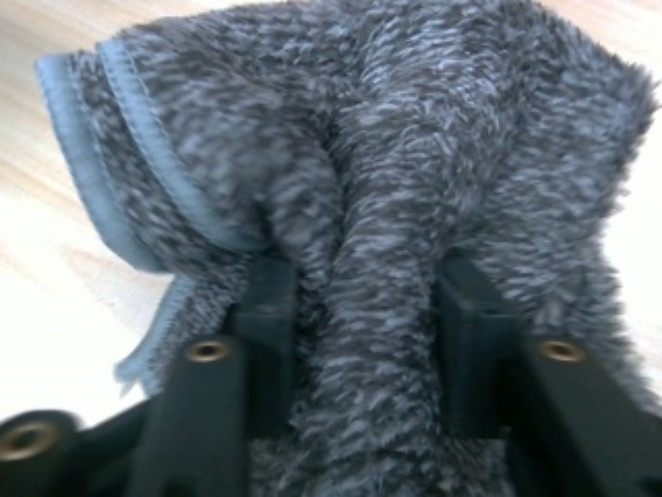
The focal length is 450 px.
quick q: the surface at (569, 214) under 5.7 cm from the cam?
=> No.
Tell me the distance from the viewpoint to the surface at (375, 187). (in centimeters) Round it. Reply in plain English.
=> Looks like 9 cm.
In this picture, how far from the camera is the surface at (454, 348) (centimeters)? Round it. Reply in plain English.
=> Close to 8 cm.
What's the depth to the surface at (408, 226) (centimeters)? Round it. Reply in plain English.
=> Somewhere near 9 cm.
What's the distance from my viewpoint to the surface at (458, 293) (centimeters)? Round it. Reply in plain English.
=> Estimated at 8 cm.
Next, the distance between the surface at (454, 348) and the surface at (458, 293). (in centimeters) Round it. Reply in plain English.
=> roughly 1 cm
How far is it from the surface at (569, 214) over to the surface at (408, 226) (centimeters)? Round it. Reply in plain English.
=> I get 5 cm.
